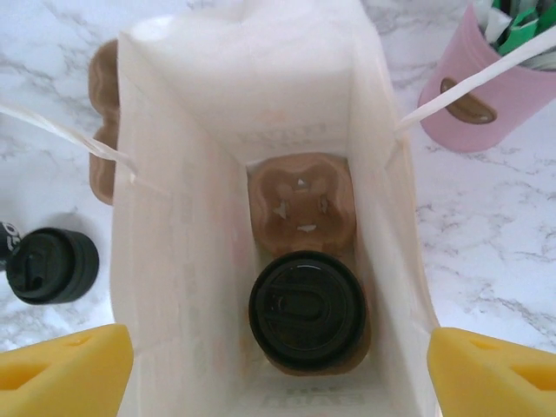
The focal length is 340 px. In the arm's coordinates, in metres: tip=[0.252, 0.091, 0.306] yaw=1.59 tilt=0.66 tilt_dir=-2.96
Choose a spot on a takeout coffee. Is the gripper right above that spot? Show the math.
Takeout coffee: at (306, 309)
Going straight down, the gripper lands at: (308, 309)
Gap right in the picture ~ -0.002 m
Gap up in the picture ~ -0.001 m
Picture right, in the arm's axes = (cos(yaw), sin(yaw)) = (cos(1.59), sin(1.59)) = (-0.019, 1.000)
Picture up, in the arm's axes = (-sin(yaw), cos(yaw)) = (-1.000, -0.019)
Move = gap right * picture right + gap up * picture up = -0.002 * (-0.019, 1.000) + (-0.001) * (-1.000, -0.019) = (0.001, -0.002) m
Goal = tip + move = (0.252, 0.091) + (0.001, -0.002) = (0.253, 0.089) m
Distance to move = sqrt(0.001**2 + (-0.002)**2) = 0.002 m
Lined up (within 0.02 m)? 0.002 < 0.02, so yes
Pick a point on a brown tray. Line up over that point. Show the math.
Brown tray: at (300, 204)
Going straight down, the gripper lands at: (308, 309)
Gap right in the picture ~ -0.013 m
Gap up in the picture ~ 0.104 m
Picture right, in the arm's axes = (cos(yaw), sin(yaw)) = (cos(1.59), sin(1.59)) = (-0.019, 1.000)
Picture up, in the arm's axes = (-sin(yaw), cos(yaw)) = (-1.000, -0.019)
Move = gap right * picture right + gap up * picture up = -0.013 * (-0.019, 1.000) + 0.104 * (-1.000, -0.019) = (-0.104, -0.015) m
Goal = tip + move = (0.252, 0.091) + (-0.104, -0.015) = (0.148, 0.076) m
Distance to move = sqrt((-0.104)**2 + (-0.015)**2) = 0.105 m
Lined up already (within 0.02 m)? 0.105 >= 0.02, so no
